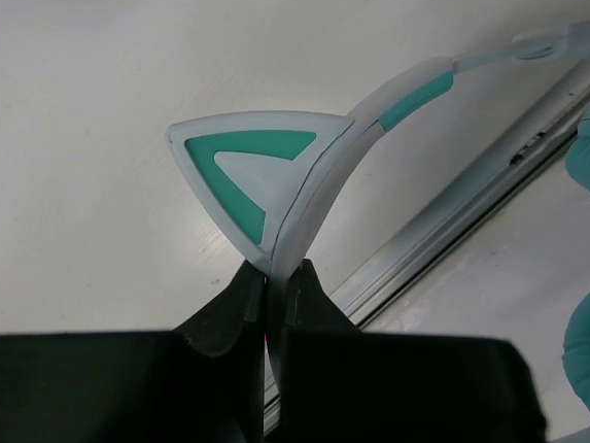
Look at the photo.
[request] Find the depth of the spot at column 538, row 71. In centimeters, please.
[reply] It's roughly 30.2 cm from the lens.
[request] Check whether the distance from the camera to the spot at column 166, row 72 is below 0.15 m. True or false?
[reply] false
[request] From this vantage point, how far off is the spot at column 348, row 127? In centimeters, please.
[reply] The camera is 11.2 cm from the spot at column 348, row 127.
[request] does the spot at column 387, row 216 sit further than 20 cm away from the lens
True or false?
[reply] true
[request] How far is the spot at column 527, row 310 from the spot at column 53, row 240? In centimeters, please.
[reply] Just about 44.0 cm.
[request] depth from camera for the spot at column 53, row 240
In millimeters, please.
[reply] Roughly 395 mm from the viewpoint.
